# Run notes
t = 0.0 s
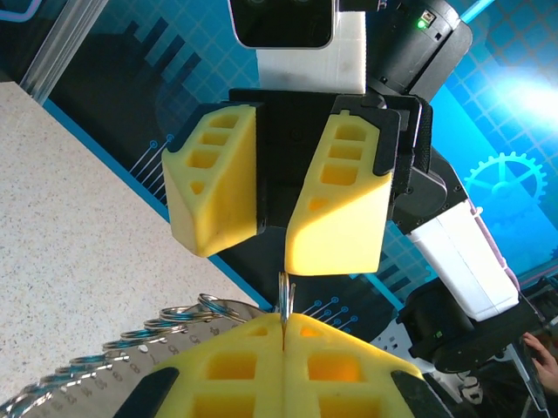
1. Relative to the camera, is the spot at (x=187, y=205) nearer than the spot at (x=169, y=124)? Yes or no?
Yes
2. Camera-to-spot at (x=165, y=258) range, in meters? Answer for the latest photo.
0.677 m
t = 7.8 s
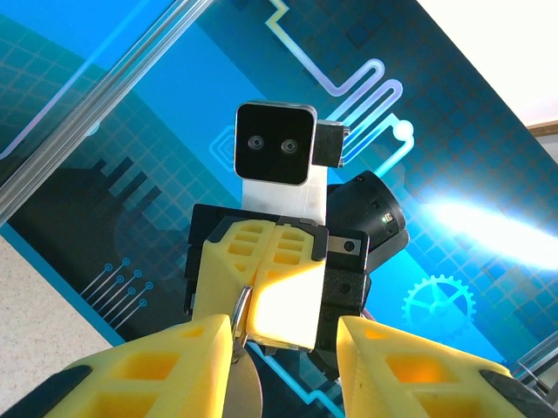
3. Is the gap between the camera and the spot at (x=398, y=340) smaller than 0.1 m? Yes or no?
Yes
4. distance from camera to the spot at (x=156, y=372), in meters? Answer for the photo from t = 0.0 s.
0.063 m
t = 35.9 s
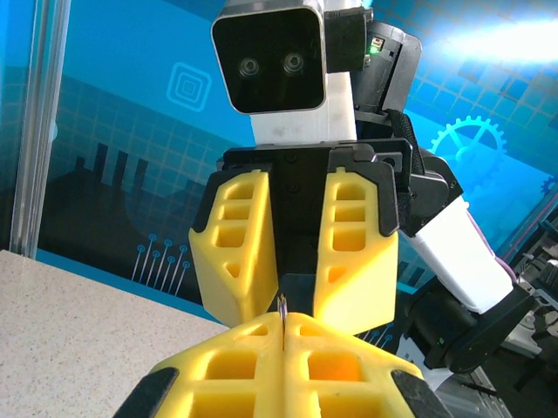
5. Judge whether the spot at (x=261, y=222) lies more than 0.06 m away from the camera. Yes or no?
Yes
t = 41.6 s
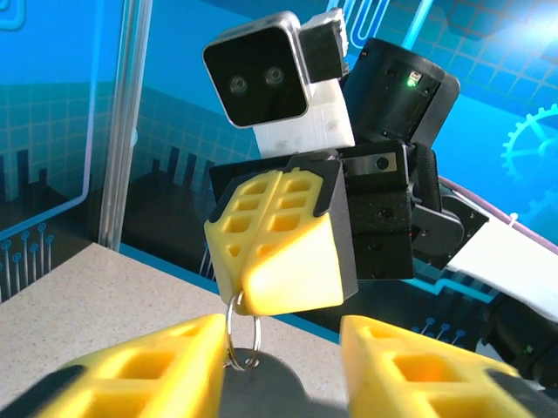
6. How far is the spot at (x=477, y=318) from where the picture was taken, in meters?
0.755 m
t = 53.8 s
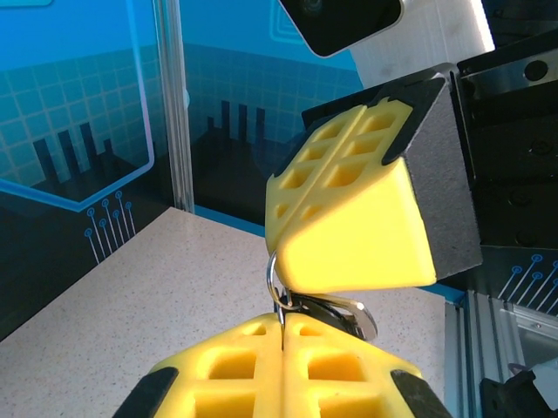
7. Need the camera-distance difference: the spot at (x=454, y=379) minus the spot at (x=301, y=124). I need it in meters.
-0.129 m
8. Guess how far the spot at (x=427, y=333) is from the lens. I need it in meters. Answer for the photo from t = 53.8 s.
0.638 m
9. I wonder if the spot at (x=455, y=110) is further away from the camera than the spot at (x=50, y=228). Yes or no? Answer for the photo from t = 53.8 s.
No
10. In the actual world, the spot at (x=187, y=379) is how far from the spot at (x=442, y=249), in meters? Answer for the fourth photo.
0.232 m
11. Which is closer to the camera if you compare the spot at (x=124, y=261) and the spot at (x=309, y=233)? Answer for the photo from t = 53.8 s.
The spot at (x=309, y=233)
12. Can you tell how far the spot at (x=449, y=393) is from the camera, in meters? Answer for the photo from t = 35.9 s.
0.886 m
